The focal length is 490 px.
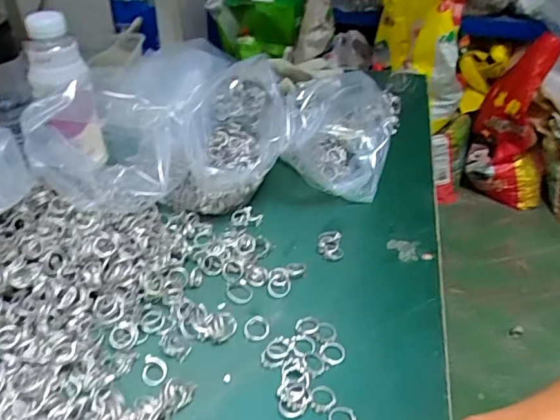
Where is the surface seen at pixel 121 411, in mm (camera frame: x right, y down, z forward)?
(-116, 148, 356)

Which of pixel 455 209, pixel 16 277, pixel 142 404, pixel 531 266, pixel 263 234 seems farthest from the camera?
pixel 455 209

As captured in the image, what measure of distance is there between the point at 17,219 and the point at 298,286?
280 millimetres

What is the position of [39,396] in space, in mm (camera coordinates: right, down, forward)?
(-175, 136, 350)

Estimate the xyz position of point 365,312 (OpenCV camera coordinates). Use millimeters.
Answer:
(78, 94, 456)

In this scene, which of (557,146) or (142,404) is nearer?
(142,404)

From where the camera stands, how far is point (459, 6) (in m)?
1.579

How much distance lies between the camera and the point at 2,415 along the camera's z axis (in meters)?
0.339

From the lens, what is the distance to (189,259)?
506 millimetres

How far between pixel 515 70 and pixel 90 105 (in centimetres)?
145.1

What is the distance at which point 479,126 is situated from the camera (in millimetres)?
1703

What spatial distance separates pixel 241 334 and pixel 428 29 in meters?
1.450

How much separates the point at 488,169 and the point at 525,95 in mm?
333

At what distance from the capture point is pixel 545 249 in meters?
1.666

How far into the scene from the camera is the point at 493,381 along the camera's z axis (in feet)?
4.010

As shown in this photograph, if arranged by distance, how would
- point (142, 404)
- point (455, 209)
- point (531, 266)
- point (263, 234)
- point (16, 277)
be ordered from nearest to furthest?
point (142, 404)
point (16, 277)
point (263, 234)
point (531, 266)
point (455, 209)

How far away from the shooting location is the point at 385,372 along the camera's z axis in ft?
1.345

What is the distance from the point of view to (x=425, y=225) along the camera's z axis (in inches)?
21.98

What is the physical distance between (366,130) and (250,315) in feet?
1.185

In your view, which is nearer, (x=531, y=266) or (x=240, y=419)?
(x=240, y=419)

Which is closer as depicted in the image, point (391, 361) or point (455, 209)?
point (391, 361)

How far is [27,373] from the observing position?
0.377 meters

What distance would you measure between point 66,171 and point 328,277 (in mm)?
275
